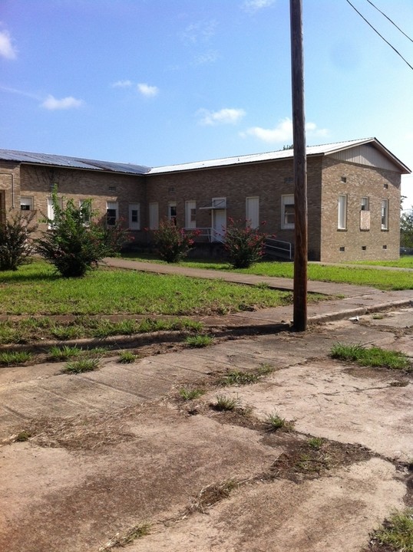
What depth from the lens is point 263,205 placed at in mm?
29656

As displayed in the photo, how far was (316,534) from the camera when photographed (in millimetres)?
3102

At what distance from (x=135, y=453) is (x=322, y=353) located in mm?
4351

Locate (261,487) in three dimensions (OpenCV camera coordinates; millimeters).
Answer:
(369, 1429, 3652)

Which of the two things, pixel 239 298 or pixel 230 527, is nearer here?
pixel 230 527

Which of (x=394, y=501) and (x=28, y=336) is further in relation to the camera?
(x=28, y=336)

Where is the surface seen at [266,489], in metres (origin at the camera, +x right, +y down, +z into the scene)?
(0.40, 1.43, 3.63)

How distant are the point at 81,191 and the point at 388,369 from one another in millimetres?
27513

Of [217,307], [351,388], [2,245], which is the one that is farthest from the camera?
[2,245]

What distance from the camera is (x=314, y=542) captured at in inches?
119

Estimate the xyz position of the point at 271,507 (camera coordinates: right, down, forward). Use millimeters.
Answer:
(406, 1453, 3395)

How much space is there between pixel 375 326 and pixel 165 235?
1409 cm

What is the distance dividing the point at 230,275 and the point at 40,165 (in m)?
16.1

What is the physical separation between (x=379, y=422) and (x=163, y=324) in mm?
4842

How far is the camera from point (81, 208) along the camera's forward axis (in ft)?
50.9

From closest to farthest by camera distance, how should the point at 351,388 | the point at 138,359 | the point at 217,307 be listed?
the point at 351,388 → the point at 138,359 → the point at 217,307

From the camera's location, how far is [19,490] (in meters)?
3.57

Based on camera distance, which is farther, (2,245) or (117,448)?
(2,245)

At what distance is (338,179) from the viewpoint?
1113 inches

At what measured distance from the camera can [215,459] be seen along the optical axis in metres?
4.08

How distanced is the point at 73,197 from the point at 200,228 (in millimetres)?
7747

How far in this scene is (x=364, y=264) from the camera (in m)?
27.6

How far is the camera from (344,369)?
272 inches
